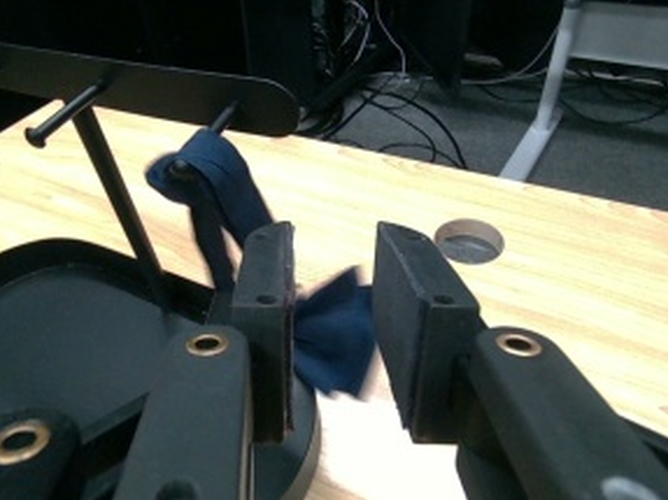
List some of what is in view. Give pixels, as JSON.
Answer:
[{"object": "bow tie", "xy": [329, 324]}]

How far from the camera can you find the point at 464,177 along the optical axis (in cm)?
44.3

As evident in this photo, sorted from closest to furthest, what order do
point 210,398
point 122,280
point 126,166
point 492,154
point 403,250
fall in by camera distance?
1. point 210,398
2. point 403,250
3. point 122,280
4. point 126,166
5. point 492,154

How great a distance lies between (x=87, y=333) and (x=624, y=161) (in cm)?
158.3

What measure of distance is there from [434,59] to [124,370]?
1600 millimetres

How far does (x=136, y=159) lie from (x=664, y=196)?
1.399 meters

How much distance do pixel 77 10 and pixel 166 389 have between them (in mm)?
1509

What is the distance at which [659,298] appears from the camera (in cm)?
33.7

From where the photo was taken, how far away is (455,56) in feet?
4.959

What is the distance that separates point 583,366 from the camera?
304mm

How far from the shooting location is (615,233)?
0.382 meters

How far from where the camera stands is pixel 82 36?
4.229 ft

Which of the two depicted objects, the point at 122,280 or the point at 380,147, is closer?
the point at 122,280

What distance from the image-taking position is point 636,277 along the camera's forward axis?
0.351 m

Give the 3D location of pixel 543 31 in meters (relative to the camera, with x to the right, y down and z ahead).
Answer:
(0.705, -0.742, 1.766)

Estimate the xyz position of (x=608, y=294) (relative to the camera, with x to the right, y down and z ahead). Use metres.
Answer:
(0.177, 0.029, 0.342)

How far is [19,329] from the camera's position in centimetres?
34.7

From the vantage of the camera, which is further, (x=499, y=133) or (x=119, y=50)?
(x=499, y=133)
